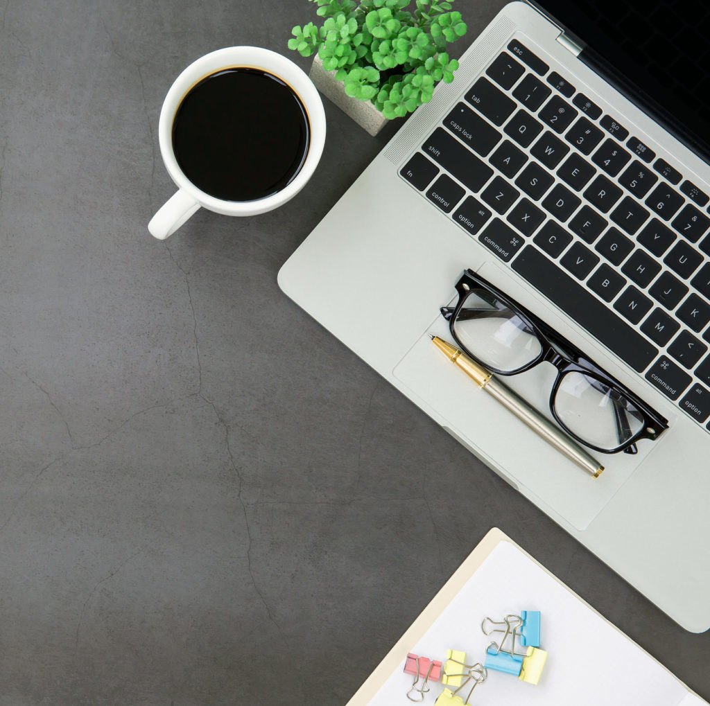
> The eyeglasses seen at (539, 344), length end to end? I need it in inches. Reply in plain English.
The estimated length of the eyeglasses seen at (539, 344) is 5.4 inches.
> Teleop here, how wide is the white coffee mug seen at (165, 135) so I can set the jaws? I need it in inches. Reply in plain English.
In reality, the white coffee mug seen at (165, 135) is 3.2 inches wide.
> Along its longest axis, how long is the keyboard key seen at (585, 309)? I need it in inches. Reply in plain English.
In the real world, the longest dimension of the keyboard key seen at (585, 309) is about 3.6 inches.
> What's the physical length of the gold and silver pen seen at (521, 408)? I need it in inches. Reply in plain English.
A ruler laid along the gold and silver pen seen at (521, 408) would read about 4.6 inches.
